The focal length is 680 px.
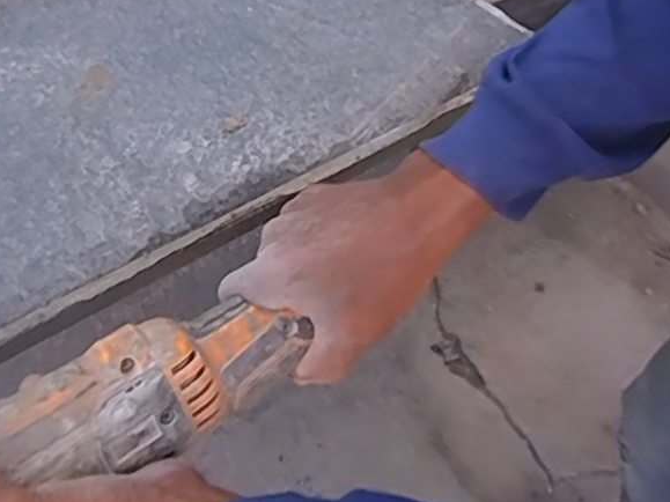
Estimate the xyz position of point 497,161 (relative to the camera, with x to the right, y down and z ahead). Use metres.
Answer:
(0.076, -0.047, 0.348)

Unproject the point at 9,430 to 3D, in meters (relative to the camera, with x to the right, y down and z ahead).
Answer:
(-0.146, 0.078, 0.306)

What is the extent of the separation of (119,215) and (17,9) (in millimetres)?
233

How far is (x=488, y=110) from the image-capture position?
14.21 inches

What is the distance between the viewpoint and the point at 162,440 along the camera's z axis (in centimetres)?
32.9

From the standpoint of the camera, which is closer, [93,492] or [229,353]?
[93,492]

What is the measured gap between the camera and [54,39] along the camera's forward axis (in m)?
0.475

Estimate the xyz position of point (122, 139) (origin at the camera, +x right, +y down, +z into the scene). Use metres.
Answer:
(-0.142, -0.074, 0.429)

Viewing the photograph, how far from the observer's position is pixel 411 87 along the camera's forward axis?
49.5 cm

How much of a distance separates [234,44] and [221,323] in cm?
23.7

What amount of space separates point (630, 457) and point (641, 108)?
1.564 feet

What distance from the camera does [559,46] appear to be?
36.5cm

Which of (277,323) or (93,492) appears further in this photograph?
(277,323)

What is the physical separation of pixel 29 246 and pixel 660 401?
21.59 inches

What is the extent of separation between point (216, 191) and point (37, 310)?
4.92 inches

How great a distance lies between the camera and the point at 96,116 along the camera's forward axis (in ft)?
1.436

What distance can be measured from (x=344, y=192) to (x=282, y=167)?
0.064 meters

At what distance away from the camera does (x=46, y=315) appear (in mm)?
350

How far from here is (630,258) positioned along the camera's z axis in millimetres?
1458

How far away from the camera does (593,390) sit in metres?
1.266
